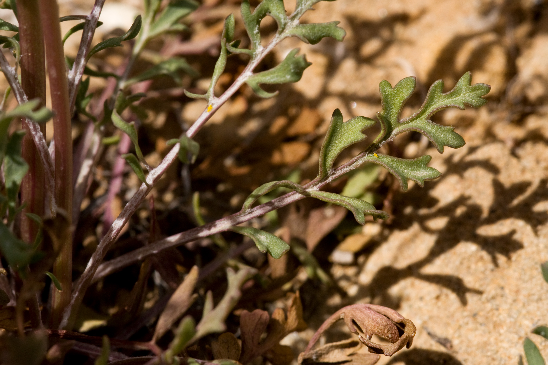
sensor-to-curled dry leaf located at <371, 327> distance:
101 mm
measured depth of the hairy stem located at <154, 178>:
103 mm
the green leaf located at <440, 104> depth:
99 mm
the withered leaf located at <177, 303> depth value:
98 mm
point <533, 286> range from camera:
114 mm
point <523, 265> depth:
117 mm
point <474, 184> z distance from camera:
130 mm
